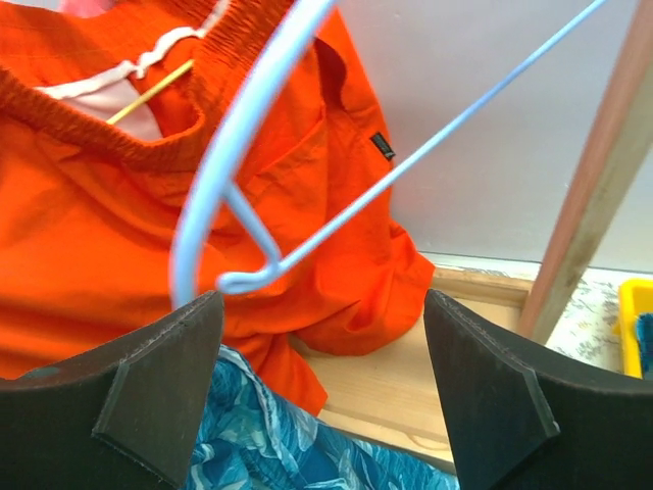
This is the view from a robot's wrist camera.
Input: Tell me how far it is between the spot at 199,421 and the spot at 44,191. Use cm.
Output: 22.2 centimetres
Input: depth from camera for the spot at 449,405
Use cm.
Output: 11.8 centimetres
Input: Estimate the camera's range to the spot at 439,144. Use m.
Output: 0.496 metres
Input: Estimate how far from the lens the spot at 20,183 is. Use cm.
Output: 25.2 centimetres
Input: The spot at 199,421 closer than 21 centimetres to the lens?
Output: yes
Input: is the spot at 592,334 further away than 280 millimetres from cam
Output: yes
